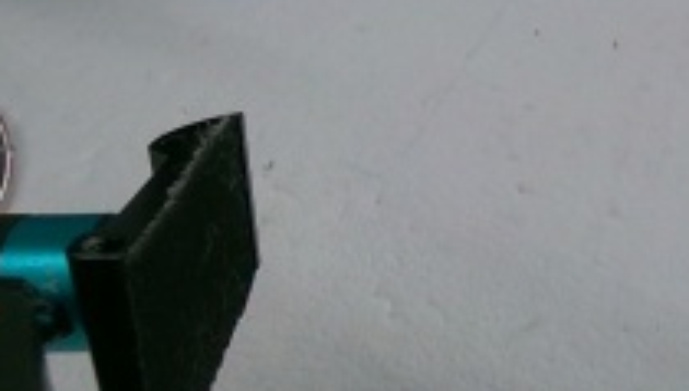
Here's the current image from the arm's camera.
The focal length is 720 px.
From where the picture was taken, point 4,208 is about 0.19 m away.
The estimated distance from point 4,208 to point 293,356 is 0.09 m.
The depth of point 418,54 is 0.22 m.
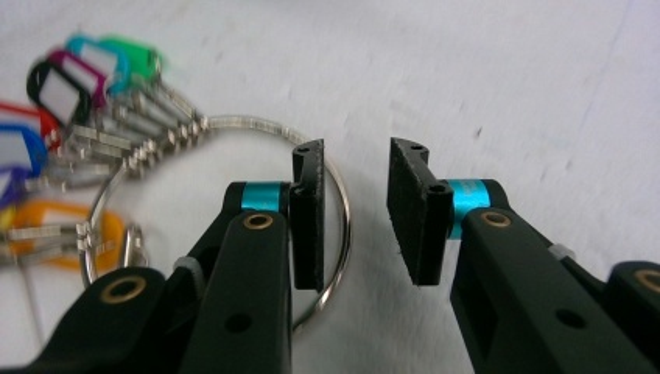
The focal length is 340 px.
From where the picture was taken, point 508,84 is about 0.13 m away.
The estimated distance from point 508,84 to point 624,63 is 0.05 m.
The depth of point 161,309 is 0.05 m.
